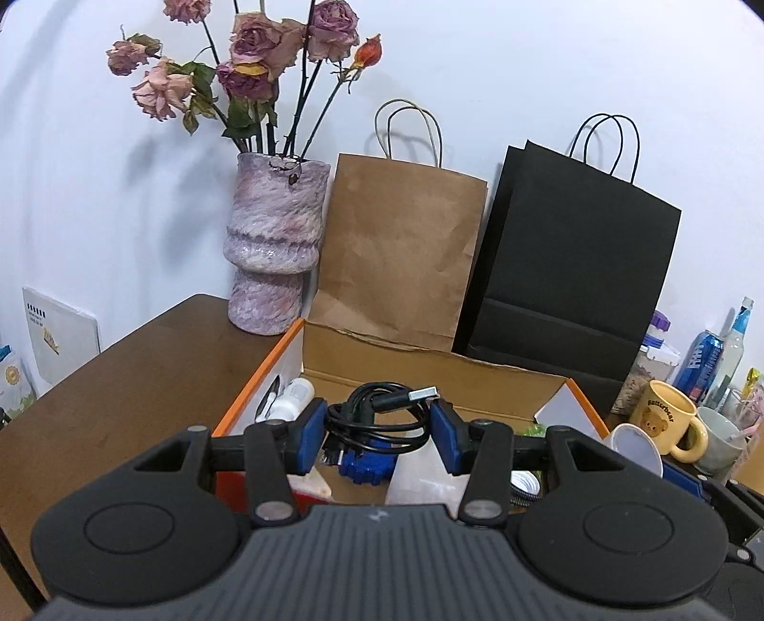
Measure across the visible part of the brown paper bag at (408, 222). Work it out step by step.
Real size ≈ 20.4 cm
Opposite edges: (329, 205), (476, 237)
Size in pixels = sqrt((476 - 329)^2 + (237 - 205)^2) = 150 px
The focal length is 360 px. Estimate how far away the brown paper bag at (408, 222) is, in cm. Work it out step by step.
Distance from the camera = focal length * real size / size in pixels = 360 * 20.4 / 150 = 49.0 cm
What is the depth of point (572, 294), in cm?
40.1
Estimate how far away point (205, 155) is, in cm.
50.3
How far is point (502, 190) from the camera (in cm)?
42.6
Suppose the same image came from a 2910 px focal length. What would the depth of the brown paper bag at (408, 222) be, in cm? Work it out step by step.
Distance from the camera = focal length * real size / size in pixels = 2910 * 20.4 / 150 = 395.8 cm
